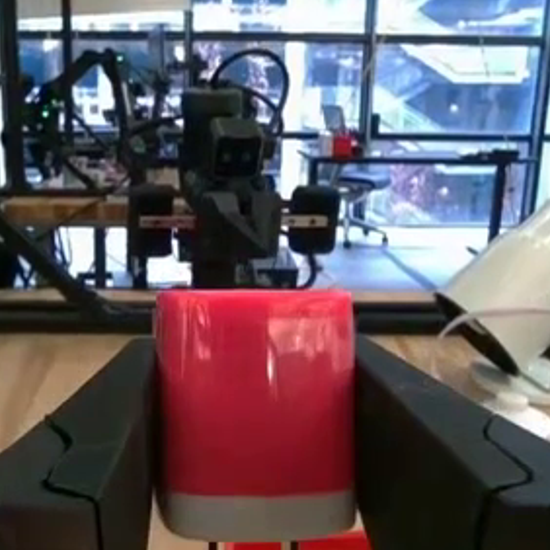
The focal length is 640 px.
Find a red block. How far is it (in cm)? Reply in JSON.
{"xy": [252, 346], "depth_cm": 9.1}
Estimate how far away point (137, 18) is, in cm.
397.8
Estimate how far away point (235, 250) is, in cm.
51.7
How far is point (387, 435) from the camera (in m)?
0.083
